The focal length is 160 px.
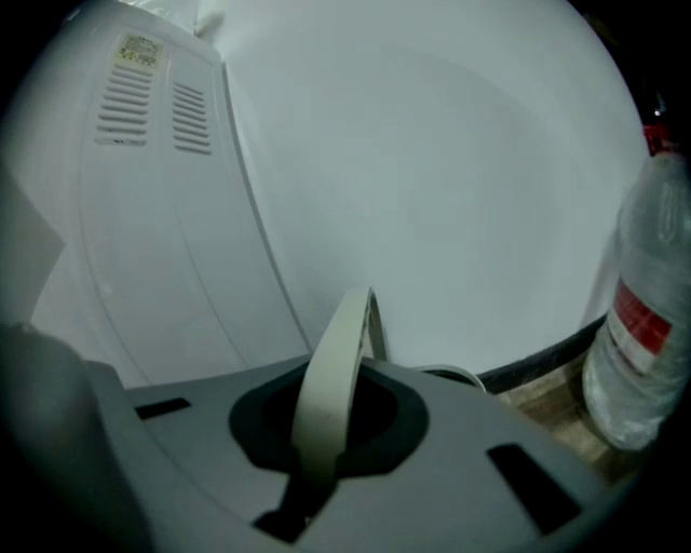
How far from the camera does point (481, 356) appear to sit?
0.184 meters

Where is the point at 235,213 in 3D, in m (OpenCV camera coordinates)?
(-0.133, -0.077, 0.176)

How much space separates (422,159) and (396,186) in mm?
37

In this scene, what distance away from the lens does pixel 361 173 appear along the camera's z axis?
0.469ft

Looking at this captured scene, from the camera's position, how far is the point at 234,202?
0.571 ft

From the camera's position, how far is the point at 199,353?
0.131 meters

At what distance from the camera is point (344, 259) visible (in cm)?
17.8

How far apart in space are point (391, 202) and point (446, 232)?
0.063 metres

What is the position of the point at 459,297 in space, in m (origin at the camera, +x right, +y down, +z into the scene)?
(0.134, 0.026, 0.164)

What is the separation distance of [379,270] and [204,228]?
0.197 metres

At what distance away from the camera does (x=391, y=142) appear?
0.414 ft

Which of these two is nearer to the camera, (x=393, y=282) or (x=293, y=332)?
(x=393, y=282)

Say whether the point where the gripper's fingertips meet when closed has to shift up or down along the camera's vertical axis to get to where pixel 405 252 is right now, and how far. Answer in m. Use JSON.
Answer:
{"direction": "up", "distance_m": 0.076}

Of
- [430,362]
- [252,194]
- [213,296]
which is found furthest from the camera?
[430,362]

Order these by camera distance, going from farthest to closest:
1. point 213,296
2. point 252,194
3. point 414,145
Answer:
point 252,194, point 213,296, point 414,145

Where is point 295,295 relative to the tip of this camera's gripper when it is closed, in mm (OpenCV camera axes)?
(-56, -26, 106)

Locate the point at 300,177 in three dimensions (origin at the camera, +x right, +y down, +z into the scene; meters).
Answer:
(-0.045, -0.103, 0.156)

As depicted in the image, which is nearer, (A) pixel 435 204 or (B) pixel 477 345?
(A) pixel 435 204

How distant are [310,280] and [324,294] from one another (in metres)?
0.025

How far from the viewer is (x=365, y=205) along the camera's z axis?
0.503 feet

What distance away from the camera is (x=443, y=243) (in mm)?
149

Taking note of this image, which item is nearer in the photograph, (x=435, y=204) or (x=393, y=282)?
(x=435, y=204)

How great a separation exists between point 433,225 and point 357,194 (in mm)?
80

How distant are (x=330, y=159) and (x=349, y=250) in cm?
9.6

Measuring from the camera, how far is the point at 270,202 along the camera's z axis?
0.173m

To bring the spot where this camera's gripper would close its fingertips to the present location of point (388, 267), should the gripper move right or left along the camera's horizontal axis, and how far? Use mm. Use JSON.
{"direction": "right", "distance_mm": 55}

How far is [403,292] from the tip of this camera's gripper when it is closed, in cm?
10.8
